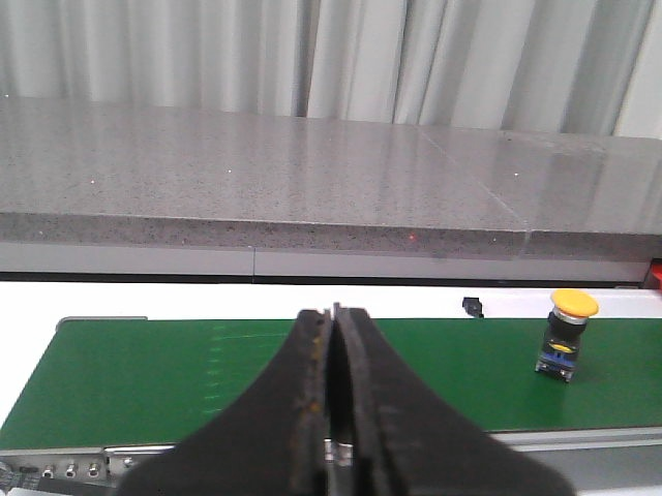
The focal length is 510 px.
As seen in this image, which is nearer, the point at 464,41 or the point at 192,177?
the point at 192,177

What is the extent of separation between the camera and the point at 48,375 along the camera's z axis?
408 mm

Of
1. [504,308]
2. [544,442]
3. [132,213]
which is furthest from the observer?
[504,308]

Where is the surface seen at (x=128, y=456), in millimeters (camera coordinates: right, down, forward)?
(-141, 160, 354)

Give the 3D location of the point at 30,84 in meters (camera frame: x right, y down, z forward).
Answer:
(-0.676, -0.316, 1.146)

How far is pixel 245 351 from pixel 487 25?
104.0cm

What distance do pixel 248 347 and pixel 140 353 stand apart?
0.092m

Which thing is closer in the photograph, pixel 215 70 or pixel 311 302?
pixel 311 302

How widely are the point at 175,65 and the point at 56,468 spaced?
0.980 metres

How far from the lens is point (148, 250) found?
656 millimetres

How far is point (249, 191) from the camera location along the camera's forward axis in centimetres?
74.1

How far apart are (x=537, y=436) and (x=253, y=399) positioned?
39.8 cm

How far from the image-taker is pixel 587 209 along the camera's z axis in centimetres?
80.2

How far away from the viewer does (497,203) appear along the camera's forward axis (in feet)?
2.594

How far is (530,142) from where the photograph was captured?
1.204 m

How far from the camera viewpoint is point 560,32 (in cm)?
122.5

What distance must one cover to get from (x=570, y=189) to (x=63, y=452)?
83.8 centimetres

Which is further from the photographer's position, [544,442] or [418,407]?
[544,442]

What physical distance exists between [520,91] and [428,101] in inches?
9.65

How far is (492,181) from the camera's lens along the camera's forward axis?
2.940 feet

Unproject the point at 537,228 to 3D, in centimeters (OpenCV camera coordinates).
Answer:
(28.5, 0.5, 70.7)

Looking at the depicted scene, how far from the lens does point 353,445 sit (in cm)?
7.9

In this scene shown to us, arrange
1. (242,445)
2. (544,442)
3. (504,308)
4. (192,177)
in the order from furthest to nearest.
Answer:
(192,177), (504,308), (544,442), (242,445)
